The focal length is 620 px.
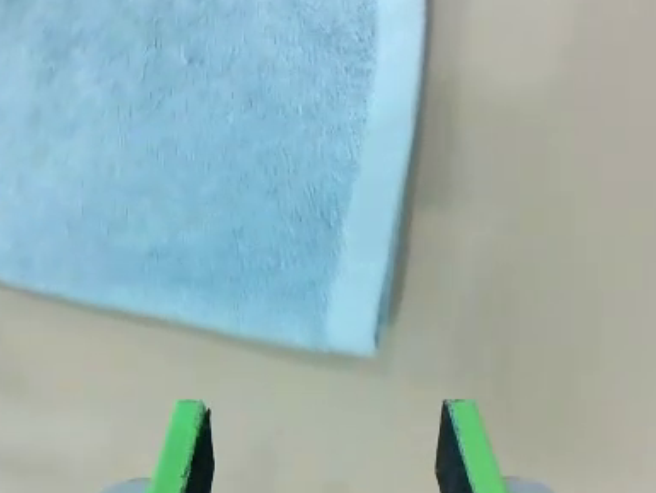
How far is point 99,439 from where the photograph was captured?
293mm

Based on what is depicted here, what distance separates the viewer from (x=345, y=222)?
0.817 feet

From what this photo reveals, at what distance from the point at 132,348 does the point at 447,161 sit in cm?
16.7

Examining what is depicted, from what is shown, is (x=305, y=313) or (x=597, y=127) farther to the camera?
(x=305, y=313)

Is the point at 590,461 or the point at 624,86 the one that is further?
the point at 590,461

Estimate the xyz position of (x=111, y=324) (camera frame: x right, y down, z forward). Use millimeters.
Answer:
(-103, 37, 281)

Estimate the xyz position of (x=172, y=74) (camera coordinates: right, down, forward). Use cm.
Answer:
(-6.7, -7.5, 25.6)

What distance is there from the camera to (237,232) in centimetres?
26.0

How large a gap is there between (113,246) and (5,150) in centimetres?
8.0

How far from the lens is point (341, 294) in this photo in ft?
0.832

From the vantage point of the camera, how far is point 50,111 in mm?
271

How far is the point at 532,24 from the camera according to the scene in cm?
22.3

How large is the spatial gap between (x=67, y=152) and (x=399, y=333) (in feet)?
0.570

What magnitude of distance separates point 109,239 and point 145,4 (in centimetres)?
10.9

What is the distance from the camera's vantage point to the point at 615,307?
0.231 meters

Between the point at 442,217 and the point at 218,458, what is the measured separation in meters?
0.152

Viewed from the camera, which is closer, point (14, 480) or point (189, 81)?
point (189, 81)

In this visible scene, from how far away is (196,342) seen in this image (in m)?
0.272

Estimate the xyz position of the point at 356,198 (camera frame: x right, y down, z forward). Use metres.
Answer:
(0.012, -0.019, 0.247)

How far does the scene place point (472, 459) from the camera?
0.384ft

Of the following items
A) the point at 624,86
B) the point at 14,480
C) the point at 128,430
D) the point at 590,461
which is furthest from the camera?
the point at 14,480

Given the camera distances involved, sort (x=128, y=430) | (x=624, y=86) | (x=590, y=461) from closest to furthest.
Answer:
1. (x=624, y=86)
2. (x=590, y=461)
3. (x=128, y=430)

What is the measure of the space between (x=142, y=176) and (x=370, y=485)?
172mm
